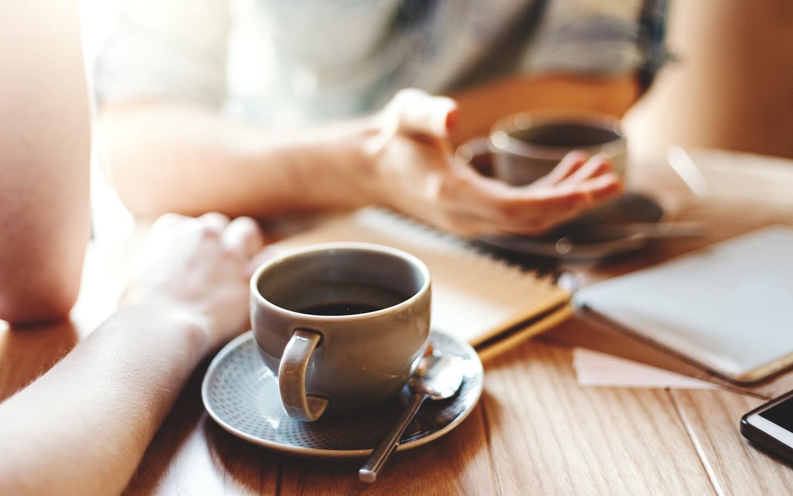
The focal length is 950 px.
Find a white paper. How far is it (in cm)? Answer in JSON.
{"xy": [626, 373], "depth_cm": 53.5}
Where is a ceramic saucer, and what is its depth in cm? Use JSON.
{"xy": [325, 438], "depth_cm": 45.4}
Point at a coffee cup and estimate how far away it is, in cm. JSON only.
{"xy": [340, 325], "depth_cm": 44.6}
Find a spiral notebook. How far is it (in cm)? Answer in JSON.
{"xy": [456, 279], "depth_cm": 63.4}
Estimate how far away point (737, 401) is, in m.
0.506
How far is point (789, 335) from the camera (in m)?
0.554
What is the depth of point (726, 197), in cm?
80.8
